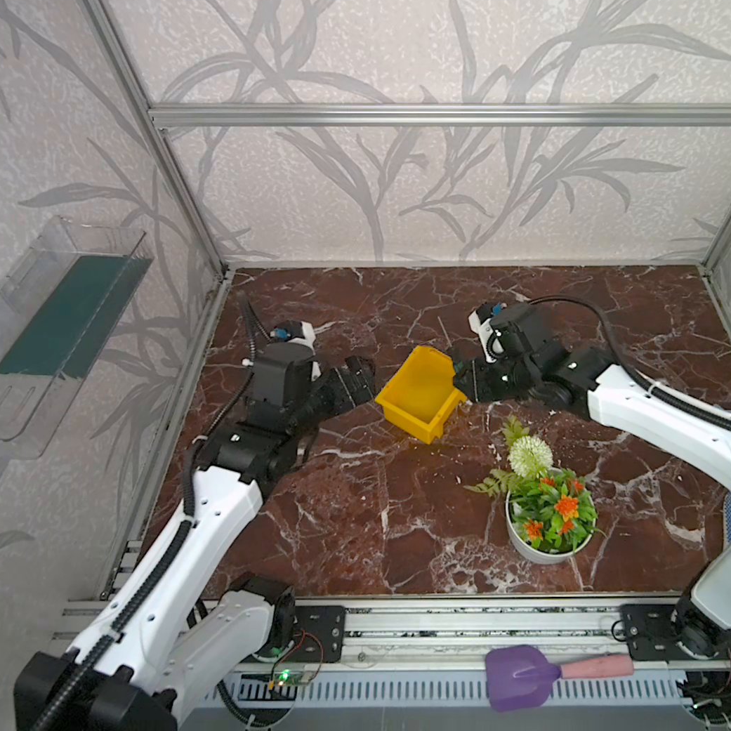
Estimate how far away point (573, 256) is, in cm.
127.6
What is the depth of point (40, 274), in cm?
73.2
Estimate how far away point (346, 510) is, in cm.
87.0
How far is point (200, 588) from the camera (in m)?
0.467
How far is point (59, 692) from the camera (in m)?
0.371
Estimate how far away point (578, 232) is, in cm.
121.9
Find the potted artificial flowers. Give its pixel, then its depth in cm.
(552, 509), 68.5 cm
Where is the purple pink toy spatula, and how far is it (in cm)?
(519, 675), 70.6 cm
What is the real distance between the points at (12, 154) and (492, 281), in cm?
87.8
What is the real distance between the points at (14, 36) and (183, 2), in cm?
24.9
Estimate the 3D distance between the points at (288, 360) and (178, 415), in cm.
57.0
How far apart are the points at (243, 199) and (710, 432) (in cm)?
100.7
